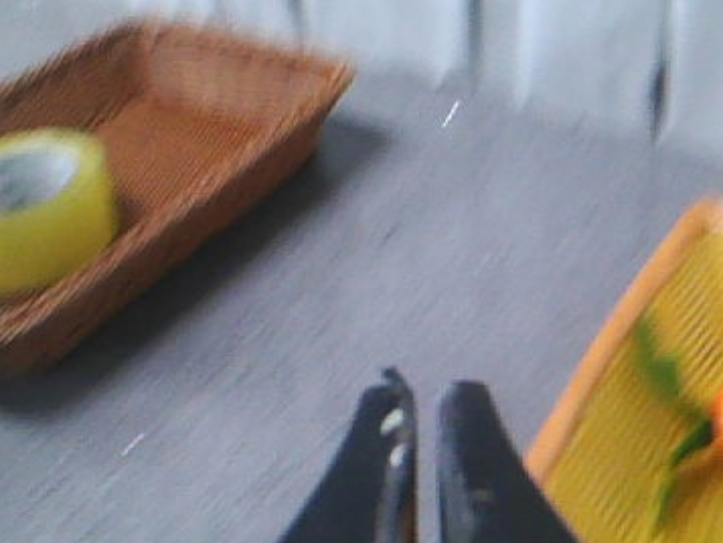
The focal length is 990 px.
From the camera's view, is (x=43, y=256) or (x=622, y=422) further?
(x=43, y=256)

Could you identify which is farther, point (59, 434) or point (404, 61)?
point (404, 61)

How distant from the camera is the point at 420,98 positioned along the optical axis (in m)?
0.81

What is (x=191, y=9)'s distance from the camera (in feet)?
3.12

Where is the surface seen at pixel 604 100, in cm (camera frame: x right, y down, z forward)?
(18.2, -12.8, 72.6)

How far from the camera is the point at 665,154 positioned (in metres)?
0.71

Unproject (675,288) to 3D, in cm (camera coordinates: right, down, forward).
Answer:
(16.3, 0.9, 51.2)

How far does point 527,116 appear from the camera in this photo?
766 millimetres

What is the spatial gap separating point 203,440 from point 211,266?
15.2 cm

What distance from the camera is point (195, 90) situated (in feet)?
2.62

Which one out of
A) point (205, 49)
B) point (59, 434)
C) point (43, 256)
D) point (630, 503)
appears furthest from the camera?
point (205, 49)

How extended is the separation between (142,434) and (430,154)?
0.31 m

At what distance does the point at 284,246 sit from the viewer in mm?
669

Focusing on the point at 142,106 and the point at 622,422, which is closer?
the point at 622,422

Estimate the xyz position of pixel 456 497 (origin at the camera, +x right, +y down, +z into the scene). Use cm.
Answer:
(0.8, 1.9, 8.7)

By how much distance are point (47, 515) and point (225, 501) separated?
0.289ft

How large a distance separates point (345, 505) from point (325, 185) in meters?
0.64

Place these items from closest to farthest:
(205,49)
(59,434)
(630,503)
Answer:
(630,503)
(59,434)
(205,49)

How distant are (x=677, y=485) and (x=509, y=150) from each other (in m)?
0.32

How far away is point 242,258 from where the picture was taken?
0.66 metres

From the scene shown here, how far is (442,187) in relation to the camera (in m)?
0.70

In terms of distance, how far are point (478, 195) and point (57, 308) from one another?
0.29 m

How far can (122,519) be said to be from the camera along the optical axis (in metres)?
0.51
